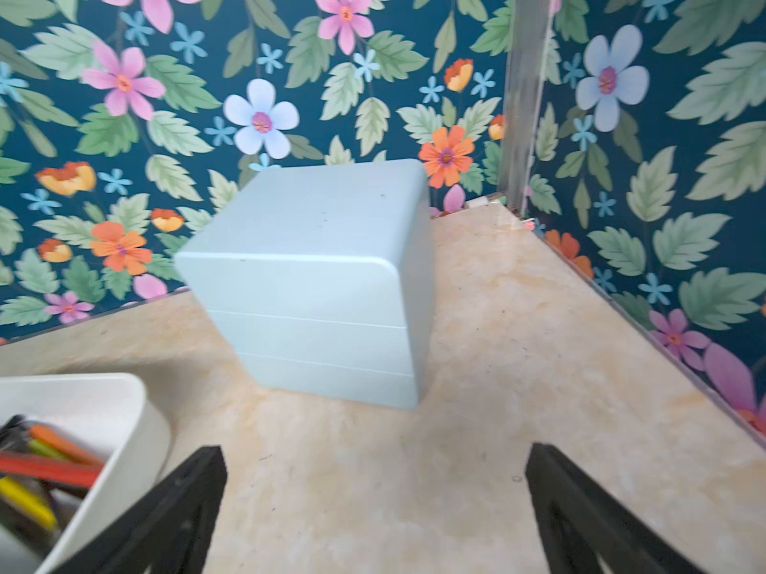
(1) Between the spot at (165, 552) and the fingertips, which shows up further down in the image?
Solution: the spot at (165, 552)
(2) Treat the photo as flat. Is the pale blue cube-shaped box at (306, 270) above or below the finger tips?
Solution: above
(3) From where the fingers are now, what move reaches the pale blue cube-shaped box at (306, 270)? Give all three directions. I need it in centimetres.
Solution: 4 centimeters to the left, then 0 centimeters up, then 13 centimeters forward
